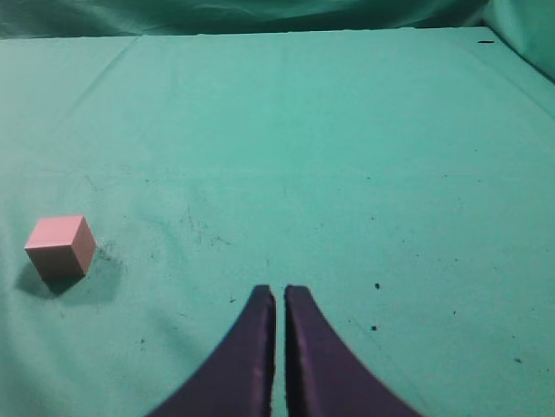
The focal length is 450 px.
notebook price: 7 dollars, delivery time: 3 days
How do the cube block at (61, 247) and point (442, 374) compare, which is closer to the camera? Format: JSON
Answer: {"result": "point (442, 374)"}
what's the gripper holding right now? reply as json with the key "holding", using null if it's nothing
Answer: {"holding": null}
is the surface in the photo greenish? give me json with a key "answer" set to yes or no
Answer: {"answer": "yes"}
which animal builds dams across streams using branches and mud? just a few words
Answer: the beaver
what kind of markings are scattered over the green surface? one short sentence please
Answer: it has small dark specks scattered across it.
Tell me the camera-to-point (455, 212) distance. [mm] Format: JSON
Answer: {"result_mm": 337}
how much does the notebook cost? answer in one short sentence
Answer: the notebook costs 7 dollars.
